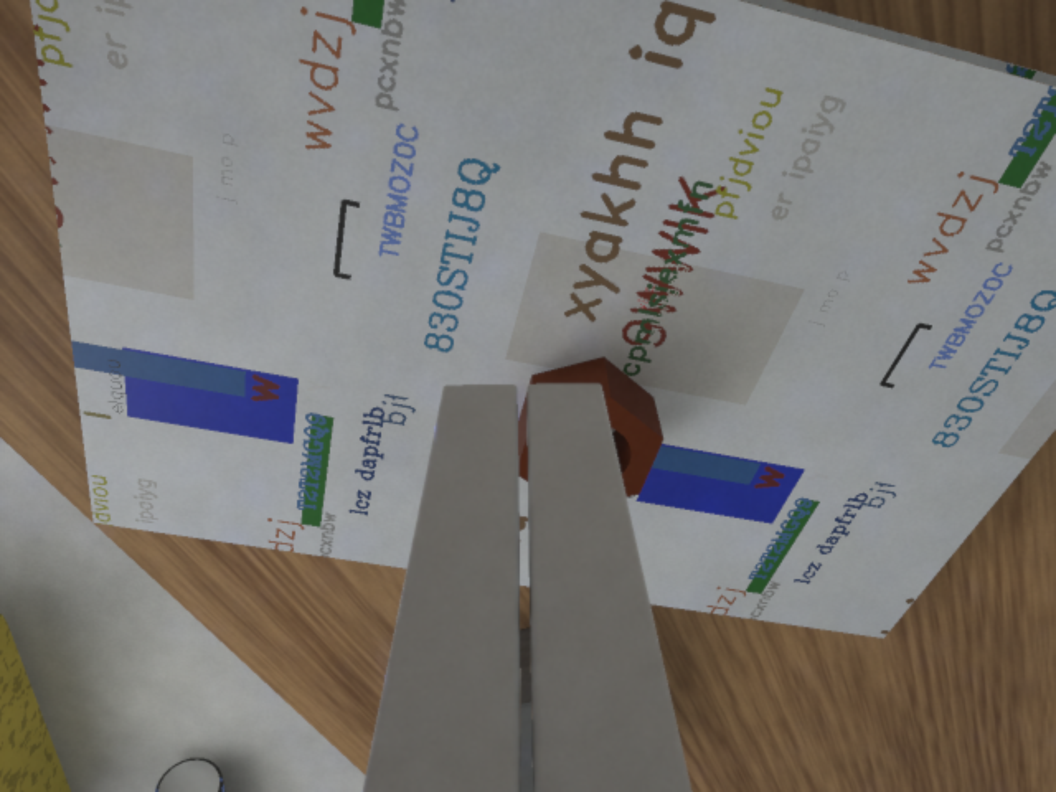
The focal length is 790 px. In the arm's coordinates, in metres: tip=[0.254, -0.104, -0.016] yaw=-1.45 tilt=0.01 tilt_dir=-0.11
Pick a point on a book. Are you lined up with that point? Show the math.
Book: pixel (548, 231)
Spot straight below the gripper: (519, 205)
Error right in the image ≈ 0.004 m
Error up in the image ≈ -0.005 m
Image right, in the arm's axes = (cos(yaw), sin(yaw)) = (cos(-1.45), sin(-1.45)) = (0.121, -0.993)
Image up, in the arm's axes = (-sin(yaw), cos(yaw)) = (0.993, 0.121)
Move = error right × image right + error up × image up = 0.004 × (0.121, -0.993) + (-0.005) × (0.993, 0.121) = (-0.004, -0.005) m
Goal = tip + move = (0.254, -0.104) + (-0.004, -0.005) = (0.250, -0.109) m
Length of the move = √((-0.004)² + (-0.005)²) = 0.006 m
Lined up (within 0.02 m)? 0.006 < 0.02, so yes
